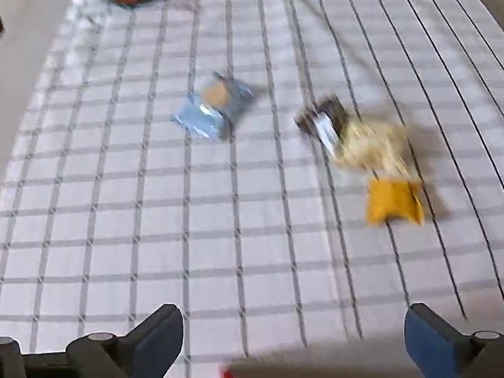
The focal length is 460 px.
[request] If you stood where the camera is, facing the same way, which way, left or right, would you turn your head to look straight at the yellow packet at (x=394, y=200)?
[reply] right
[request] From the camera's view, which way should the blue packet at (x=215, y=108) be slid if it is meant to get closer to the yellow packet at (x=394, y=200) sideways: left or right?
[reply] right
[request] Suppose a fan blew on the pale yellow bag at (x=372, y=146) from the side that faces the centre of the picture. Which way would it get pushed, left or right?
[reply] right
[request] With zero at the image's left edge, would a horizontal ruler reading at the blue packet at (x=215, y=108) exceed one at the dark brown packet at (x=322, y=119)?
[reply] no
